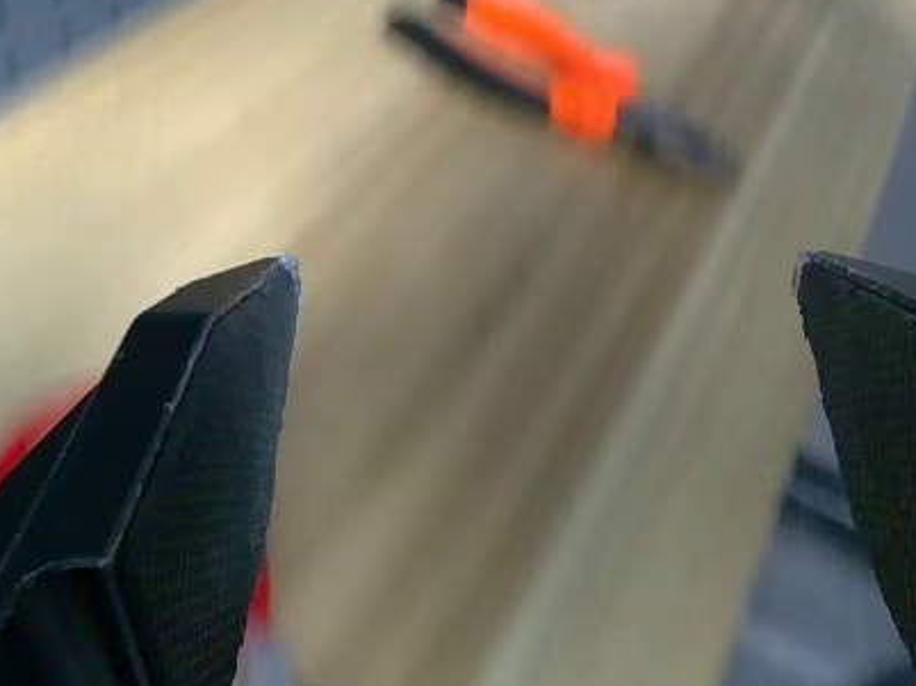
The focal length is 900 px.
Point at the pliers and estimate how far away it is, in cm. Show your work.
Position in the image: (484, 33)
Edge pixels: (433, 5), (734, 167)
Size in pixels = √((734 − 433)² + (167 − 5)²) = 342 px
Physical size ≈ 14.9 cm
Depth = focal length × physical size / size in pixels = 900 × 14.9 / 342 = 39.2 cm
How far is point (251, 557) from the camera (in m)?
0.084
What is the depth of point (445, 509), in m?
0.246
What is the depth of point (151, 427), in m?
0.067
